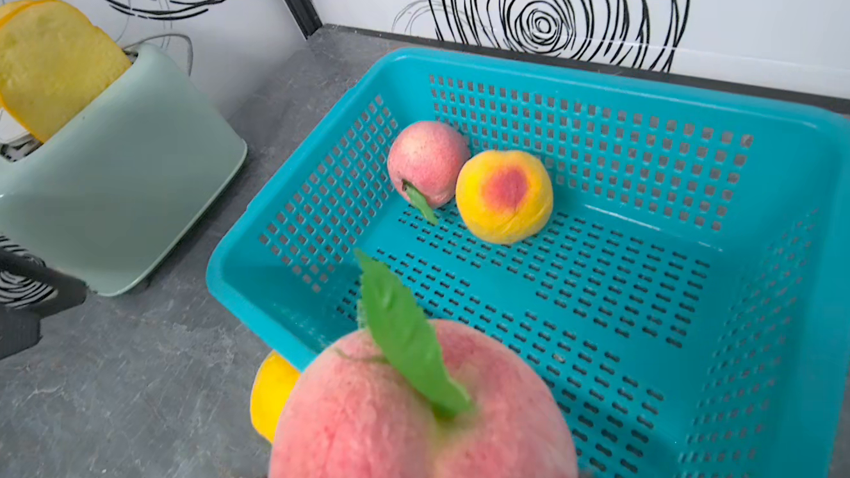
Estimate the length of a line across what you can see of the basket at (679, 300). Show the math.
Real size ≈ 36.4 cm
Edge pixels: (217, 246), (846, 370)
Apparent size = √((846 - 217)² + (370 - 246)²) = 641 px
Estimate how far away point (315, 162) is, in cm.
36.8
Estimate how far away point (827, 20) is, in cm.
35.1
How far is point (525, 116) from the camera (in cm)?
35.4
